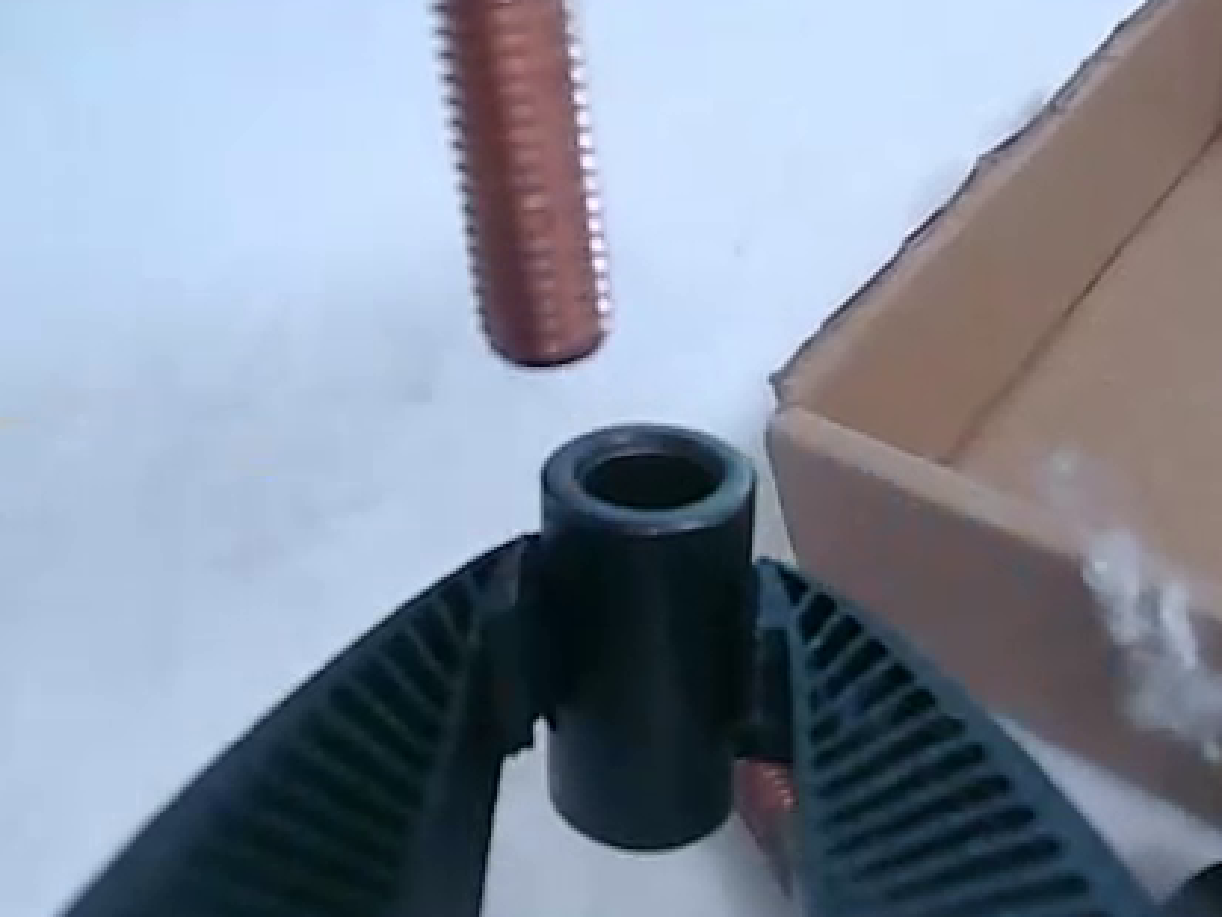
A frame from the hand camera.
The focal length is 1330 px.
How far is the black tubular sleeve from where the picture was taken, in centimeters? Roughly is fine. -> Approximately 12 cm.
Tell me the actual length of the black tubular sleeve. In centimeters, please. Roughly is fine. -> 4 cm or so.
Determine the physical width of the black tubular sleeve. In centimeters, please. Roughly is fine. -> Maybe 2 cm.
